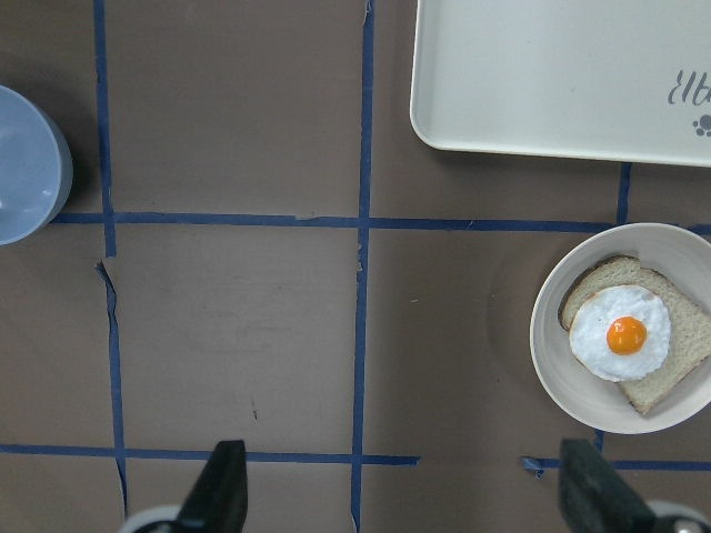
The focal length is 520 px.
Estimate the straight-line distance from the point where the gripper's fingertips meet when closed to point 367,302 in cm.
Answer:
33.5

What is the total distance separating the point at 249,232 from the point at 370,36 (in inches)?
8.21

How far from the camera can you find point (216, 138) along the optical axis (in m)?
0.473

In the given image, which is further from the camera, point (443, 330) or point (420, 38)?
point (443, 330)

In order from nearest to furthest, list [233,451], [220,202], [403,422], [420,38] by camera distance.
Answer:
[233,451]
[420,38]
[220,202]
[403,422]

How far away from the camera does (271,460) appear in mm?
520

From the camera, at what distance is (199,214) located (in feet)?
1.586

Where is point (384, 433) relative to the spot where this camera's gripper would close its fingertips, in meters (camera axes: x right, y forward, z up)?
(0.014, 0.354, -0.107)

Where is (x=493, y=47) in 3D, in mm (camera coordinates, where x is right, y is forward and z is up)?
(120, 457, 197)

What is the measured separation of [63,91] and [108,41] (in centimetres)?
6.1

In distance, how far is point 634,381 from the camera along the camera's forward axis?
1.584ft

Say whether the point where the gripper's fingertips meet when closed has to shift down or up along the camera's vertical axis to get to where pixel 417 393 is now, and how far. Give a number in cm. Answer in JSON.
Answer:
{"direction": "down", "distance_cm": 6.6}

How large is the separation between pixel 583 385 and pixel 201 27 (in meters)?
0.484

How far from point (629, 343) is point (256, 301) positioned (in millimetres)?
346

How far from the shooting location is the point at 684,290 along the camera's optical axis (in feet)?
1.602

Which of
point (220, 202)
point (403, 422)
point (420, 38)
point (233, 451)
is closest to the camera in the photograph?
point (233, 451)

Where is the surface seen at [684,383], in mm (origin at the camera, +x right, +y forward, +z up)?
(313, 493, -110)

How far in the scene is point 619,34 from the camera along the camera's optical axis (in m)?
0.455

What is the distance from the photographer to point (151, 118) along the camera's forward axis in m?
0.470

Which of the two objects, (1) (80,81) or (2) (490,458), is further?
(2) (490,458)

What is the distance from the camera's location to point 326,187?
47.9cm

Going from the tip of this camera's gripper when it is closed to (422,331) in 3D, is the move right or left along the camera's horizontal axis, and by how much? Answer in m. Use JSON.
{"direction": "right", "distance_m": 0.050}

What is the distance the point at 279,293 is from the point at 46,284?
224mm

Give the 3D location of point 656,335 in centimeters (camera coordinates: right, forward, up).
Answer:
(27.1, 46.8, -6.1)

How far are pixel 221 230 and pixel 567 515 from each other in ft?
1.330

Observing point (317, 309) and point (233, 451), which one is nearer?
point (233, 451)

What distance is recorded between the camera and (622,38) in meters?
0.455
